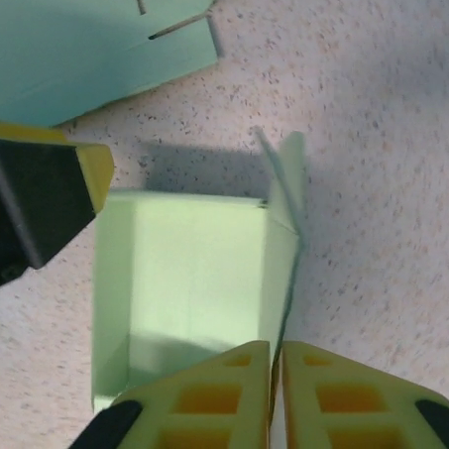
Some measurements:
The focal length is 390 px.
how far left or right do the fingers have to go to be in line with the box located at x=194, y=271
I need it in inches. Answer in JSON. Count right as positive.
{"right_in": -2.2}
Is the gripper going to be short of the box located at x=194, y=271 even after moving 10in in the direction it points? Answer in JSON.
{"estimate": false}
